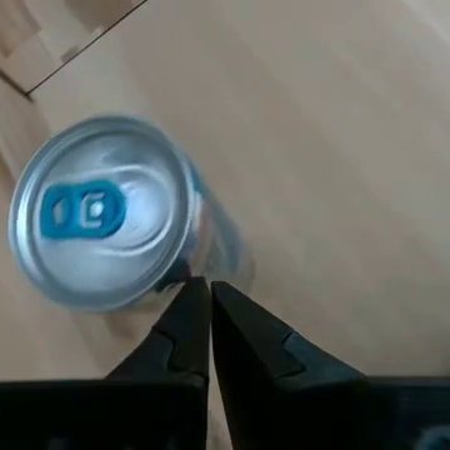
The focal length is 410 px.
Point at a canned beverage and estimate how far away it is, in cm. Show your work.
Position in the image: (123, 229)
Edges: (112, 116), (137, 299)
Span in pixels = sqrt((137 - 112)**2 + (299 - 116)**2) = 185 px
Actual span ~ 5.0 cm
Depth = focal length * actual span / span in pixels = 410 * 5.0 / 185 = 11.1 cm
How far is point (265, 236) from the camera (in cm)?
22.6
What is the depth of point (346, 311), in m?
0.206
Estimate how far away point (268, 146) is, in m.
0.236
